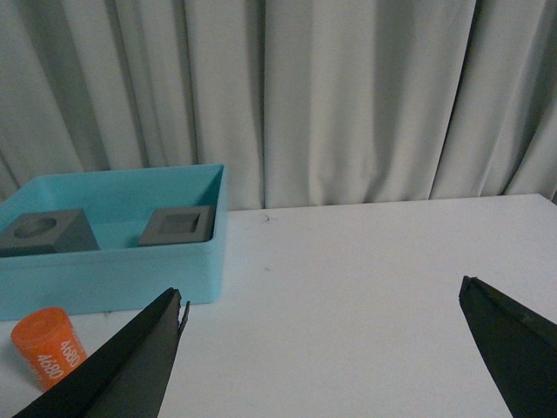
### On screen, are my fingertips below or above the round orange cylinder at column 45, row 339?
above

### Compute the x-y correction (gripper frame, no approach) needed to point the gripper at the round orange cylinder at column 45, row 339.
8.9 inches to the left, 7.5 inches down

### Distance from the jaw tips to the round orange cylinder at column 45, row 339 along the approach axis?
5.6 inches

